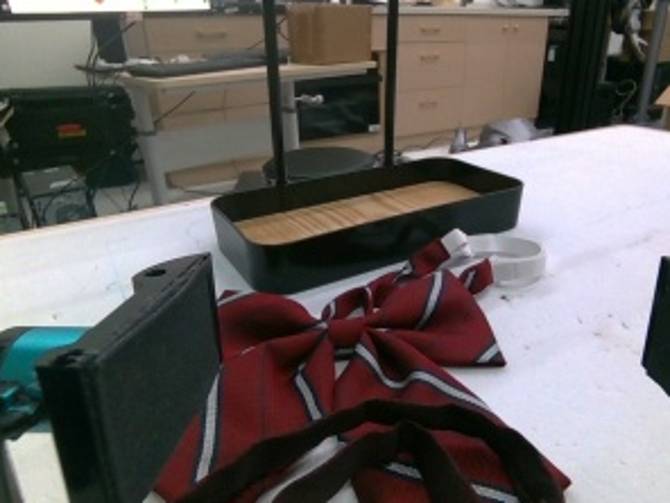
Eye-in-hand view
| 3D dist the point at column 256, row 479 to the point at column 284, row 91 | 6 ft |
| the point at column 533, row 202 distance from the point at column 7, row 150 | 9 ft |
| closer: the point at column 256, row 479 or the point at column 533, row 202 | the point at column 256, row 479 |
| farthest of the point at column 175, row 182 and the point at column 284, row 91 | the point at column 175, row 182 |
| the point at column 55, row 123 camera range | 8 ft |
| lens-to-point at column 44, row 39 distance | 8 ft |
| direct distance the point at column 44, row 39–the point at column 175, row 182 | 3 ft |
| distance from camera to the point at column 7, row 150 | 8 ft |
